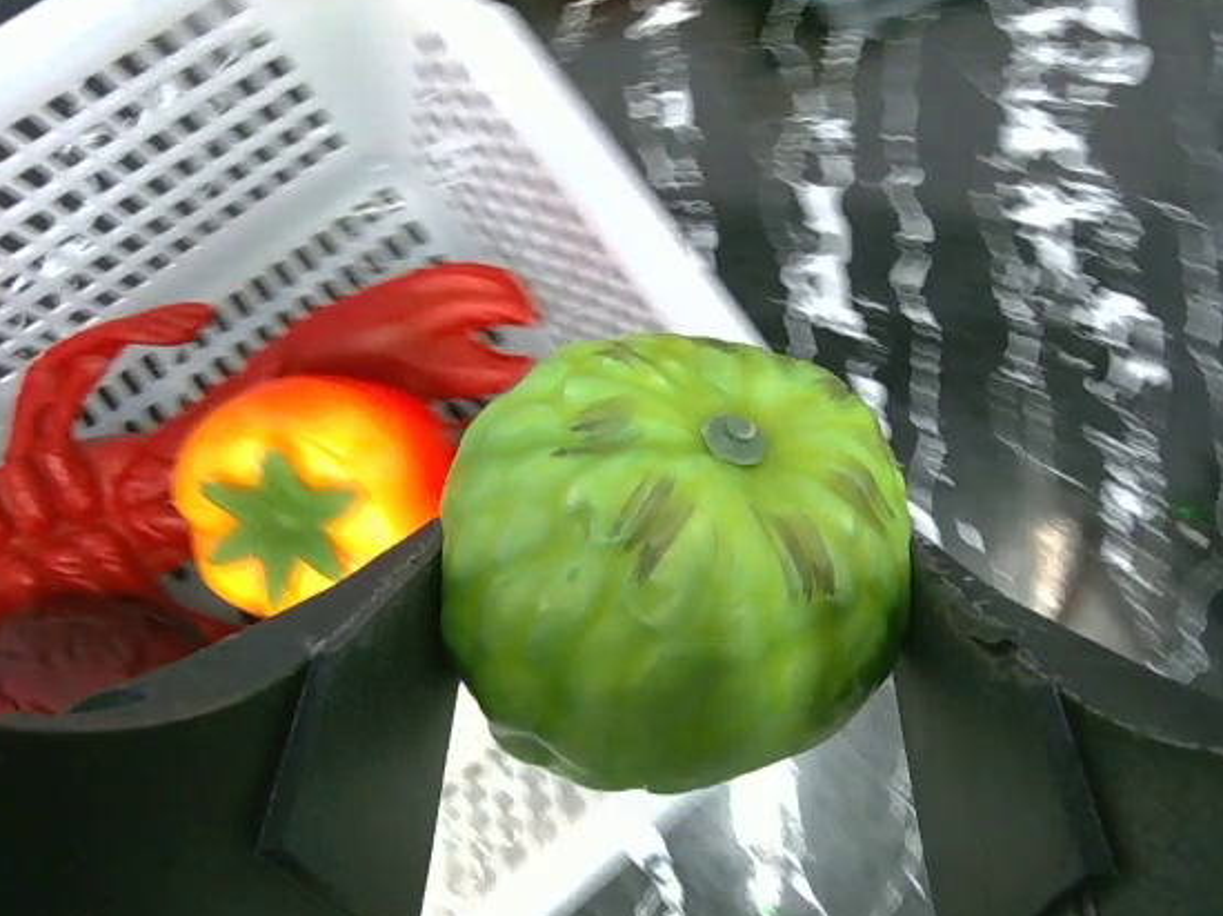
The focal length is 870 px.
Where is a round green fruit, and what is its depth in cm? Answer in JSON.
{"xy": [679, 530], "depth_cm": 11.0}
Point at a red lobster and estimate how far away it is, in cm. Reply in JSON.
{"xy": [81, 519], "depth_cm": 26.7}
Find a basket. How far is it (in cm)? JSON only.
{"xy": [274, 112], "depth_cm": 27.8}
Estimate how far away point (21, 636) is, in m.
0.246
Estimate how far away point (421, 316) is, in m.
0.280
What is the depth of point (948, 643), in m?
0.117
